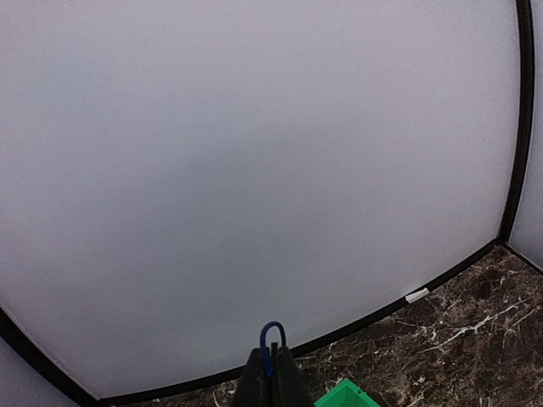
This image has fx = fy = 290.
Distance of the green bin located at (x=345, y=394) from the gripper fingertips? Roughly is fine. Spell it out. forty-three centimetres
